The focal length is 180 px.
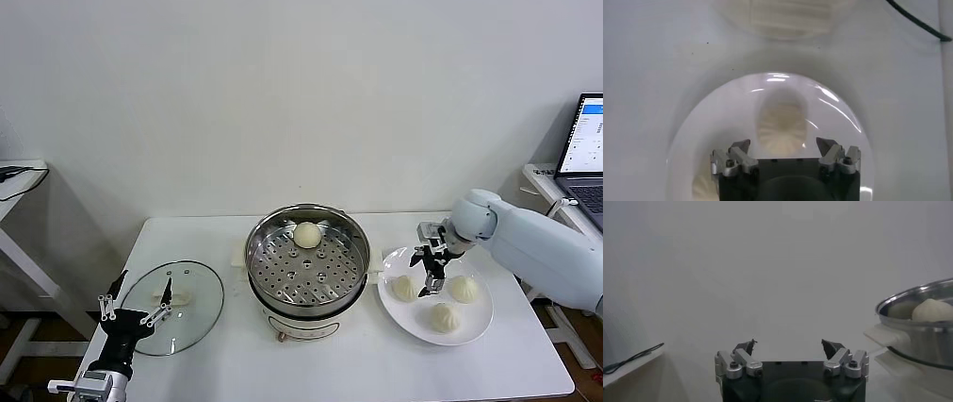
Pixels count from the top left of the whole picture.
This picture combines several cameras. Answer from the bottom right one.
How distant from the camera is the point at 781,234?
1.876ft

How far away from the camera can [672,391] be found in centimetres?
65.1

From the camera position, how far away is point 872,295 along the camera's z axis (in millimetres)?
609

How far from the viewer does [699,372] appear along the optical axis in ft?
2.099

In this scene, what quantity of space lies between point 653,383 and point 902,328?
2.586 ft

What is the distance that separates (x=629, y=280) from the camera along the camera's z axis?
1.926 feet

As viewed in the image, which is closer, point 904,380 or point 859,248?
point 904,380

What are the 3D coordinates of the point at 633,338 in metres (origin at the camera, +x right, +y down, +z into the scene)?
(-0.505, 0.125, 0.617)

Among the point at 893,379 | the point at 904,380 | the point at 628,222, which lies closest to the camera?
the point at 904,380

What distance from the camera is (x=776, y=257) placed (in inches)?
22.93

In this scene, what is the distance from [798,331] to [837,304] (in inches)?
6.31

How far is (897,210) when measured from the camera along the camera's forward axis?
56.5 centimetres

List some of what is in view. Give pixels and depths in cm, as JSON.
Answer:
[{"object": "steamer", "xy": [925, 337], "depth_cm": 27.2}, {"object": "bun", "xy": [933, 311], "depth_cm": 38.1}]

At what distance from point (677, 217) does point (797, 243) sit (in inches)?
15.25

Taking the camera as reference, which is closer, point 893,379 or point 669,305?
point 893,379

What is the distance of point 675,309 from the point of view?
0.603 m

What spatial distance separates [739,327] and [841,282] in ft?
1.224

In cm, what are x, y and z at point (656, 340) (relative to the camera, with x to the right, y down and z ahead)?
(-42.4, 13.5, 61.9)
